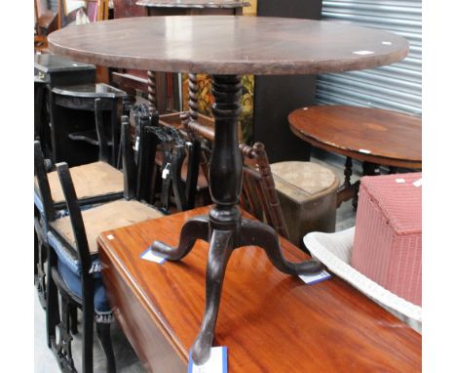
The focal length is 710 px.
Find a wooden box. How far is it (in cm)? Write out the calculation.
Position in the image: (306, 197)
Edge pixels: (295, 161), (315, 230)
Size in the image = sqrt((315 - 295)^2 + (230 - 161)^2) = 72 px
True size: about 31.7 cm
Depth = focal length * true size / size in the image = 710 * 31.7 / 72 = 312.6 cm
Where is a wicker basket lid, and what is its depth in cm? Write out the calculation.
Position in the image: (397, 199)
Edge pixels: (376, 176), (420, 231)
Size in the image = sqrt((420 - 376)^2 + (231 - 176)^2) = 70 px
True size: about 21.0 cm
Depth = focal length * true size / size in the image = 710 * 21.0 / 70 = 213.0 cm
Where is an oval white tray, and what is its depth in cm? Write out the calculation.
Position in the image: (343, 269)
Edge pixels: (311, 232), (420, 327)
Size in the image = sqrt((420 - 311)^2 + (327 - 232)^2) = 145 px
True size: about 45.0 cm
Depth = focal length * true size / size in the image = 710 * 45.0 / 145 = 220.3 cm
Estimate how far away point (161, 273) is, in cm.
227.7
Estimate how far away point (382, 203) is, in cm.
207.6
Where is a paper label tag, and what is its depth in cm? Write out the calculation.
Position in the image: (315, 277)
Edge pixels: (300, 278), (330, 275)
Size in the image = sqrt((330 - 300)^2 + (278 - 275)^2) = 30 px
True size: about 9.6 cm
Depth = focal length * true size / size in the image = 710 * 9.6 / 30 = 227.2 cm
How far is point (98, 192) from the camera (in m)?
3.022
